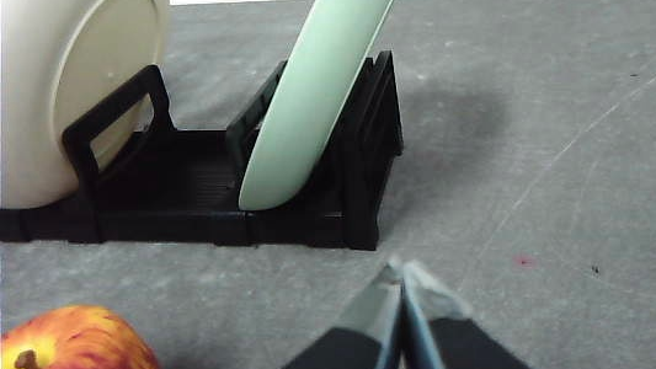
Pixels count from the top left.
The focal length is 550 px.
**What advance is still needed to bring the fingertips level with the apple? Roughly is fine. Tell me briefly.**
About 5 cm, forward only.

**How far should the hand move laterally to line up with the apple? Roughly is fine. Tell me briefly.**
12 cm to the left or so.

**From the camera's perspective on the wrist, up or down to point at the apple? Tell me briefly.**
Shift down.

